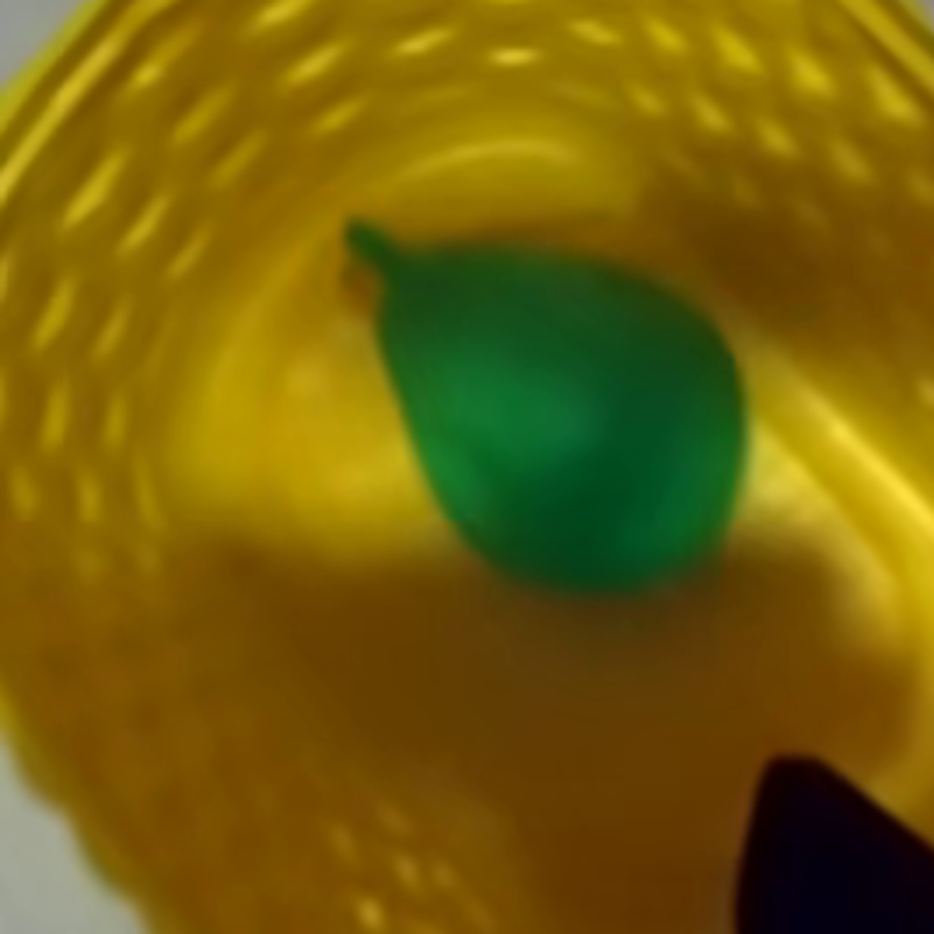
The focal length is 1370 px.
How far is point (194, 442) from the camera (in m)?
0.307
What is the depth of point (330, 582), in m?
0.305
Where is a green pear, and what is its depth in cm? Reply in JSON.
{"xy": [568, 407], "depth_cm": 26.4}
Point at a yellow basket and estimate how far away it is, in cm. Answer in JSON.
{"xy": [78, 306], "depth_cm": 25.8}
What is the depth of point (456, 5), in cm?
26.0
